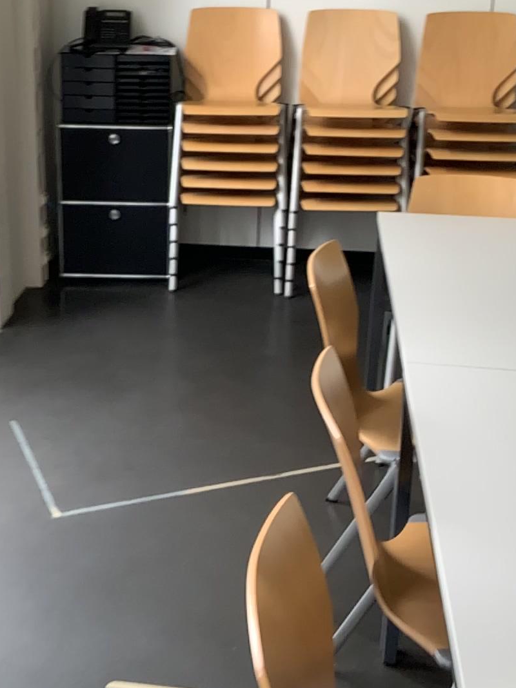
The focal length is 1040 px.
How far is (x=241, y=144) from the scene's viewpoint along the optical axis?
4.38 m

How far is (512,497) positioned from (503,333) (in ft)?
2.40

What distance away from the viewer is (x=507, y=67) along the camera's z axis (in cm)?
463

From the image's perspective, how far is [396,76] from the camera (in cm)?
464

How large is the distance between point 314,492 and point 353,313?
0.57 m

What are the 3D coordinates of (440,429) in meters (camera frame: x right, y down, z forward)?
(0.33, 0.15, 1.92)

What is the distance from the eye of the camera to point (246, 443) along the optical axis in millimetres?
3346

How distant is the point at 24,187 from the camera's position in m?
4.44

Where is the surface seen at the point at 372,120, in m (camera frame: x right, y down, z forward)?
(0.48, -0.94, 4.33)

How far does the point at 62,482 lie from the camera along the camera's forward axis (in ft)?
10.1

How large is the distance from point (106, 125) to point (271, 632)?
3529mm

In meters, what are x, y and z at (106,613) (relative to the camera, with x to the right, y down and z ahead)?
(-0.37, 0.65, 2.53)

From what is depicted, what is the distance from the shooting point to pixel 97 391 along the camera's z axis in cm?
367

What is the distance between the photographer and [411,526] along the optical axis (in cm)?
204

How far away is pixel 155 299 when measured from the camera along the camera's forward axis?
453 cm
